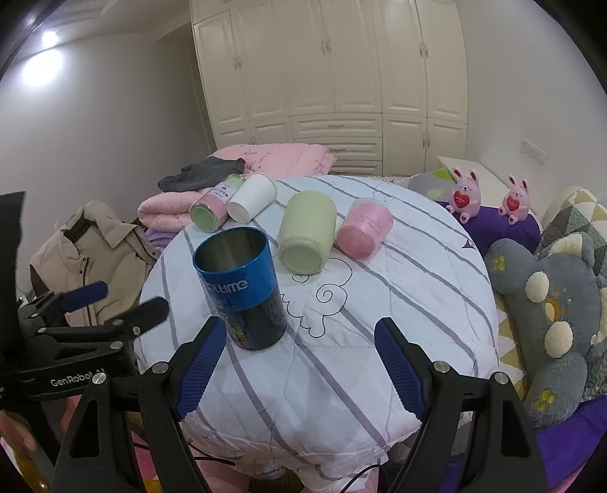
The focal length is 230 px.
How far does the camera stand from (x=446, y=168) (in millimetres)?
1241

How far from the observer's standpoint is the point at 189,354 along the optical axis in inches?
3.16

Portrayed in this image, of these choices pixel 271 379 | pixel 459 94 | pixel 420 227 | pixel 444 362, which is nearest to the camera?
pixel 444 362

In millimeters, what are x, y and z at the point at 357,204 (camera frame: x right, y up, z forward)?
(83, 80, 321)

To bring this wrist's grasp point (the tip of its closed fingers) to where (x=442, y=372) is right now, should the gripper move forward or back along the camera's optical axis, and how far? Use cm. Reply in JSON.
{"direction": "back", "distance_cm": 6.2}

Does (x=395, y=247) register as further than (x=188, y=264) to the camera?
No

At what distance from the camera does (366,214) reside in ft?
0.98

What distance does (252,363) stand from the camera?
0.699ft

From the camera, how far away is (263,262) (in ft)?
0.57

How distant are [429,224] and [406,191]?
0.425ft

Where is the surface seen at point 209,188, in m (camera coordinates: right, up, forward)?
(-0.428, 0.342, 1.020)

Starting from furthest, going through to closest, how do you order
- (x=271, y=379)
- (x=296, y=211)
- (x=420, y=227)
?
(x=420, y=227) > (x=296, y=211) > (x=271, y=379)

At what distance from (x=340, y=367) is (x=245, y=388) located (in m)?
0.09

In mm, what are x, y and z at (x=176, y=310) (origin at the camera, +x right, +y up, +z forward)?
(-163, -67, 275)

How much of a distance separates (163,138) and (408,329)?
3.31 metres

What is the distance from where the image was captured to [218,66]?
4.924ft

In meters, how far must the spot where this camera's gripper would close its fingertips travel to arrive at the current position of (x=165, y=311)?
0.09

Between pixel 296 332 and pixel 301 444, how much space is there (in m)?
0.12

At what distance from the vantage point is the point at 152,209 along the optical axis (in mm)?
1070

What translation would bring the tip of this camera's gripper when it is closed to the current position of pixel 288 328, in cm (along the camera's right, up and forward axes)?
(-1.3, -3.6, 11.3)

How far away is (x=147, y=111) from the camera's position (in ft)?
6.53

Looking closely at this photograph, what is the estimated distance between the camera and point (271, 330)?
213 millimetres

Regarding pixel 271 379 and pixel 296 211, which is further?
pixel 296 211

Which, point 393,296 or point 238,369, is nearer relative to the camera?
point 238,369

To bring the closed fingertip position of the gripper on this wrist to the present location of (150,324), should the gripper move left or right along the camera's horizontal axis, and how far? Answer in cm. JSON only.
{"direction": "left", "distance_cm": 9.5}

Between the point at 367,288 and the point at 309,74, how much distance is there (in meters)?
1.97

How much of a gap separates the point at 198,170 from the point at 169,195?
206 millimetres
